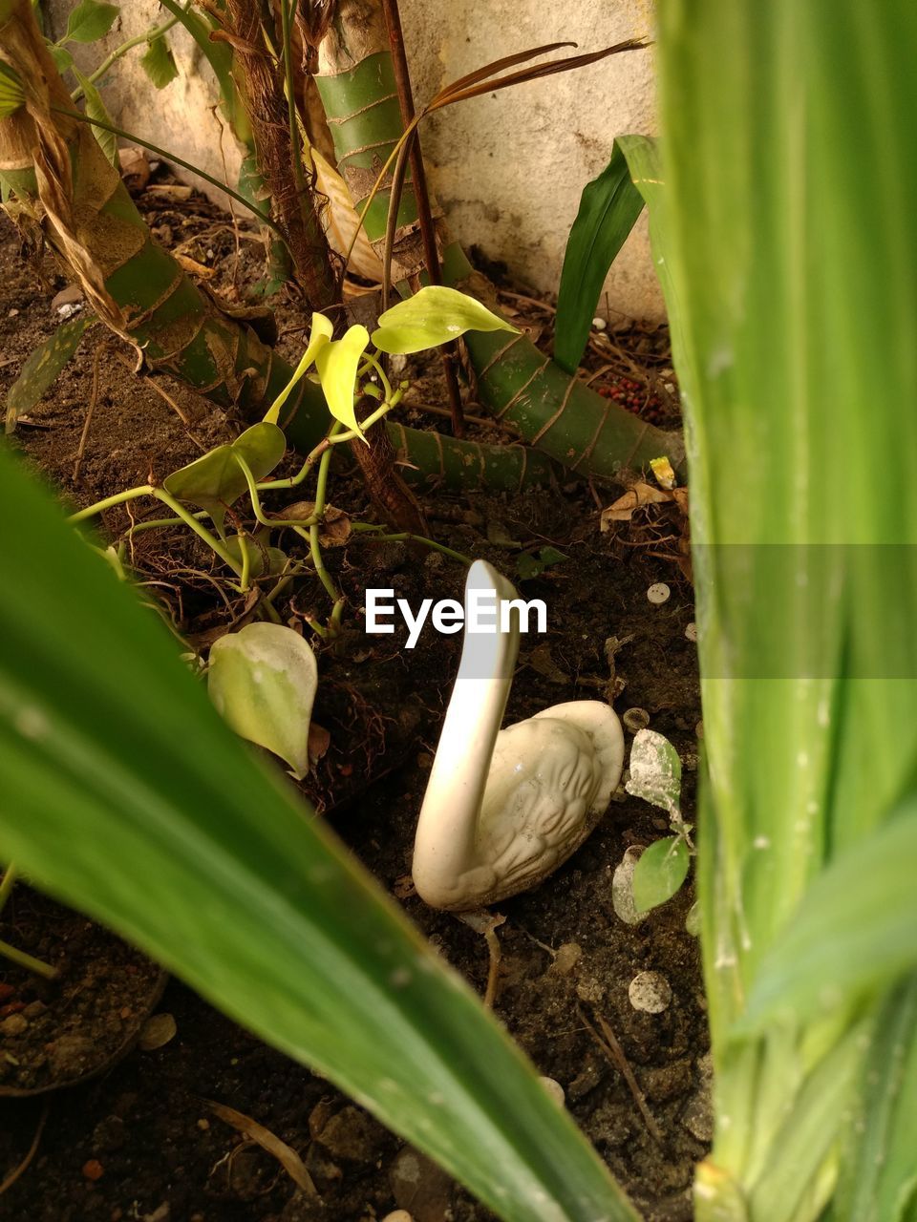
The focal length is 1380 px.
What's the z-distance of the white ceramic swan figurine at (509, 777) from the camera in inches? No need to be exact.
28

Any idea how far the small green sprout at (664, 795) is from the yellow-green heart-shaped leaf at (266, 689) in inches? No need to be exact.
8

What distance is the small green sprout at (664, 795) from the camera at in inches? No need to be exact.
26

